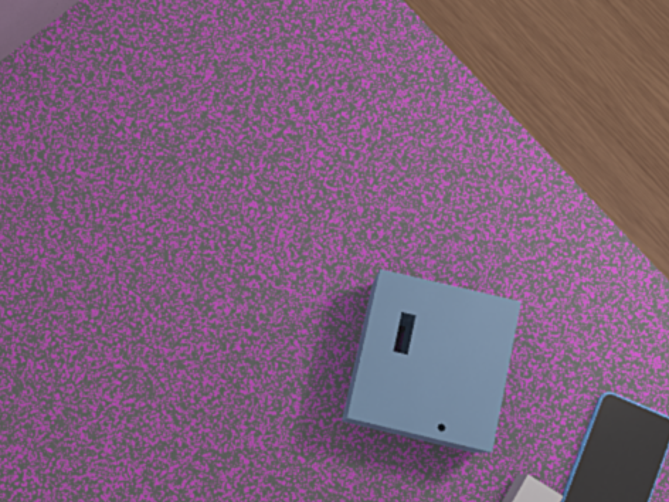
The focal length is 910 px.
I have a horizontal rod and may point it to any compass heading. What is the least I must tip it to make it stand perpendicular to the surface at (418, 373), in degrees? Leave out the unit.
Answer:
90
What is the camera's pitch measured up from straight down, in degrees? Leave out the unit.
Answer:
13
